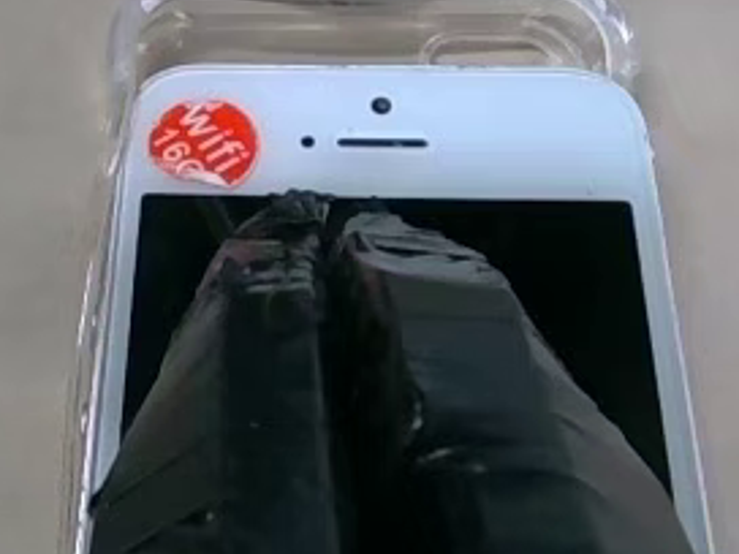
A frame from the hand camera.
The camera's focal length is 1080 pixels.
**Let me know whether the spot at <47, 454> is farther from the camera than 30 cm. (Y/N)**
N

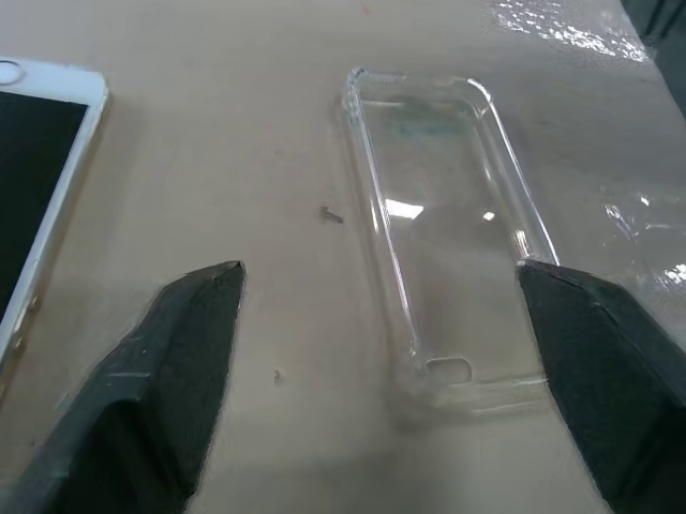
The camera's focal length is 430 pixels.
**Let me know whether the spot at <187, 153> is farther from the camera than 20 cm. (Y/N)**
N

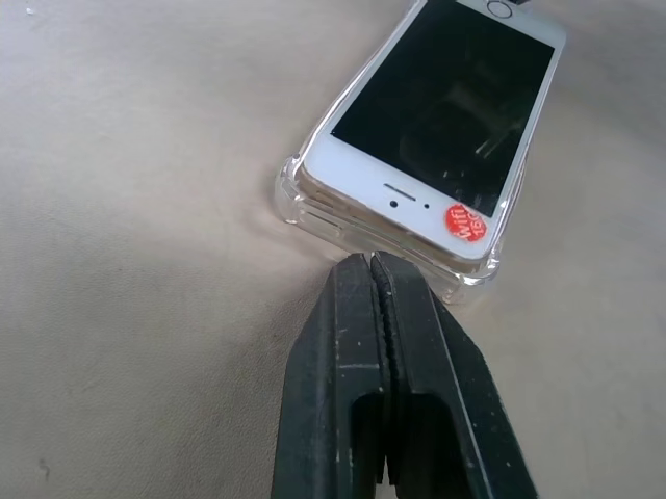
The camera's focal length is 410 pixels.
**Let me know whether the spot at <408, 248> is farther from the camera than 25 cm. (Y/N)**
N

